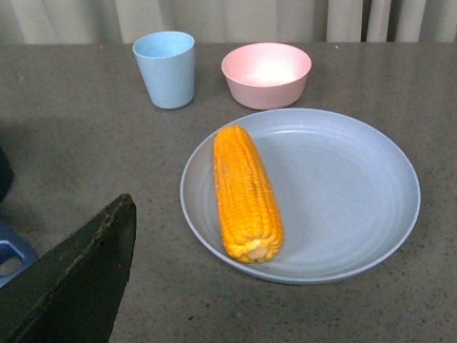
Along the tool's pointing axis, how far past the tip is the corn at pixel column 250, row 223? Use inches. about 6.6 inches
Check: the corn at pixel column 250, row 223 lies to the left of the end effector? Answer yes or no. yes
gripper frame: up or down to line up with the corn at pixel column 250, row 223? down
